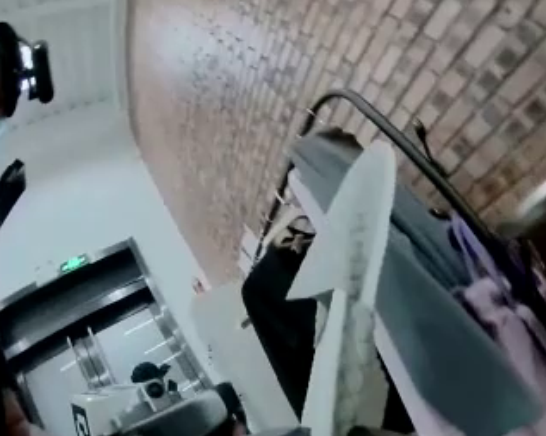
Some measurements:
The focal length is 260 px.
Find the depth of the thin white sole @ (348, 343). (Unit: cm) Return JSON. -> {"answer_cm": 9.4}
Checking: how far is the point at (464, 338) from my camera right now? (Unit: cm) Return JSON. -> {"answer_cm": 21.0}
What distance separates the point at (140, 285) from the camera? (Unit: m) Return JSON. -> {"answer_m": 2.714}
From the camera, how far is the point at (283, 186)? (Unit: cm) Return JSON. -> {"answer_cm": 85.4}
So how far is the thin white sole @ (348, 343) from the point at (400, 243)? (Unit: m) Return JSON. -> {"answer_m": 0.230}
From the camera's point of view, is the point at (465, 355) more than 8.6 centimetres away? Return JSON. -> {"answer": true}
